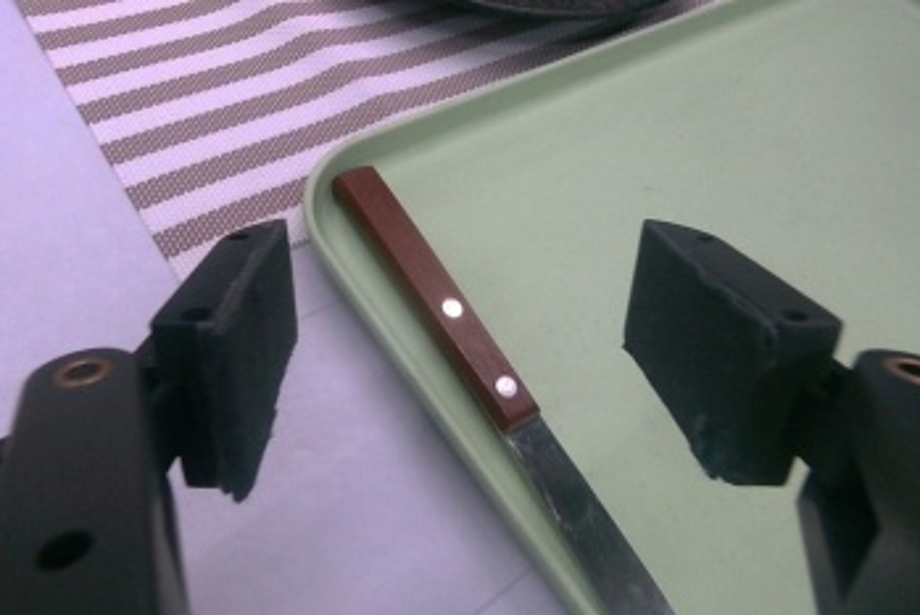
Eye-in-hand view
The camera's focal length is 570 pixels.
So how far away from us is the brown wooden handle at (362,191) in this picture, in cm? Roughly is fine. 19
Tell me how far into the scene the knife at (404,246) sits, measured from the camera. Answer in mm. 178
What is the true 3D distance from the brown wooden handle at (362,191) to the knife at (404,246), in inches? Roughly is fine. 1
